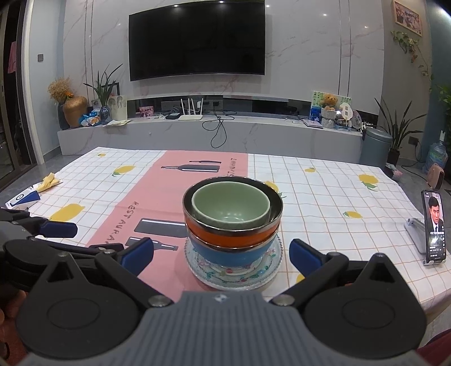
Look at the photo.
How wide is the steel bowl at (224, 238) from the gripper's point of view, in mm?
110 millimeters

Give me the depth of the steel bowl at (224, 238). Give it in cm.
21 centimeters

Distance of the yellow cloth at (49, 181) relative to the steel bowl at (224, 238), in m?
0.61 meters

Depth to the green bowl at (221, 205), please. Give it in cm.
26 centimeters

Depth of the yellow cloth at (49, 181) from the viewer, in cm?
49 centimeters

